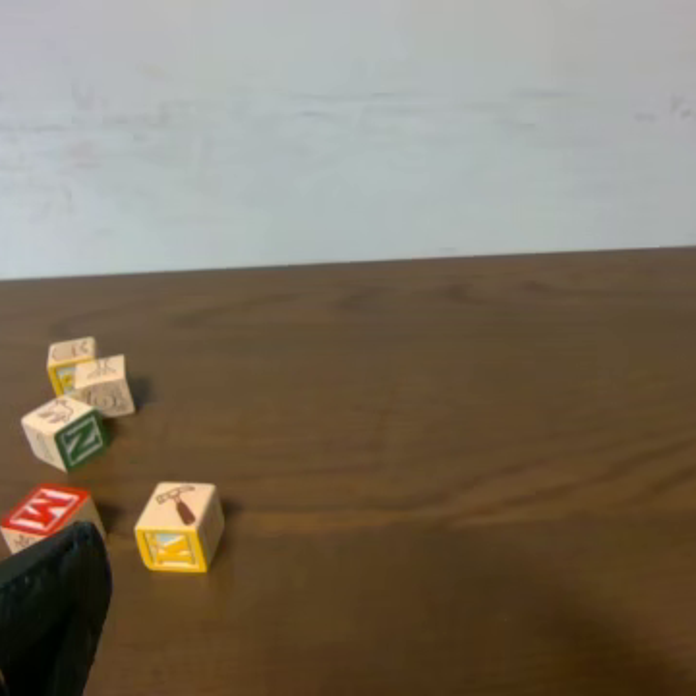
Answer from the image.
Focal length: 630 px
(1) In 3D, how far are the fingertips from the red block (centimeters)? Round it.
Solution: 26
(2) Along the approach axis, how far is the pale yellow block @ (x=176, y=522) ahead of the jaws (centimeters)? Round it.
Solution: 16
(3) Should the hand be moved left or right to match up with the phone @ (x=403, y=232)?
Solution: not visible
